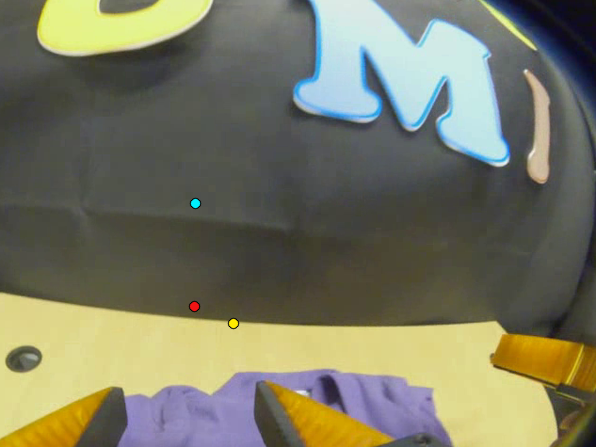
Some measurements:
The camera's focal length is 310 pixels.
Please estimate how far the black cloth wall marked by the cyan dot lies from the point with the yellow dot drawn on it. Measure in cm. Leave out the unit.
25.0
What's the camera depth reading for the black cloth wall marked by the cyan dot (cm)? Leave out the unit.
41.9
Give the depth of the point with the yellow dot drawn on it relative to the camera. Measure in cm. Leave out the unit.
49.7
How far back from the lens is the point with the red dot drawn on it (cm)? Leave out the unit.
47.9
